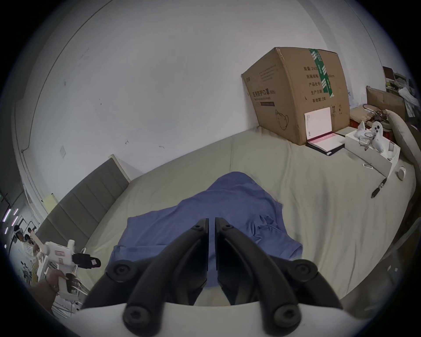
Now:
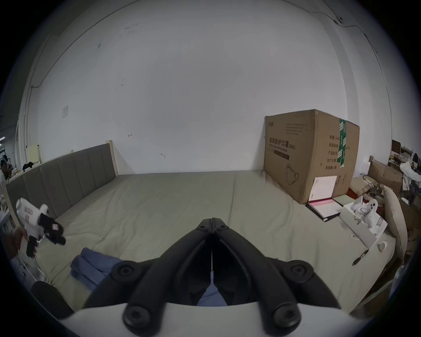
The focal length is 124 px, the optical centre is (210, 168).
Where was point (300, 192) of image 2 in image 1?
[296, 134]
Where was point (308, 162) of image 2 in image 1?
[291, 100]
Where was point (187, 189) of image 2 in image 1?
[190, 166]
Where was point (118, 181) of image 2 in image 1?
[132, 186]
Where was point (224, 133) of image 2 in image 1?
[208, 104]
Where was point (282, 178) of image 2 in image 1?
[276, 126]
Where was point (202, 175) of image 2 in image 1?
[202, 150]
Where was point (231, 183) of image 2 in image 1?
[228, 147]
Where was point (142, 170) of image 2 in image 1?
[149, 167]
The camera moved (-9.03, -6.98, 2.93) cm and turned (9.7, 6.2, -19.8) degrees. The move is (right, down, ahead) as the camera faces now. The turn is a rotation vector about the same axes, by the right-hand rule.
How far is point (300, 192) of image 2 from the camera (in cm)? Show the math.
In image 1: (296, 134)
Lens distortion: too large to triangulate
Depth ≈ 56.1 cm
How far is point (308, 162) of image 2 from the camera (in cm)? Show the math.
In image 1: (291, 100)
Lens distortion: too large to triangulate
Depth ≈ 49.6 cm
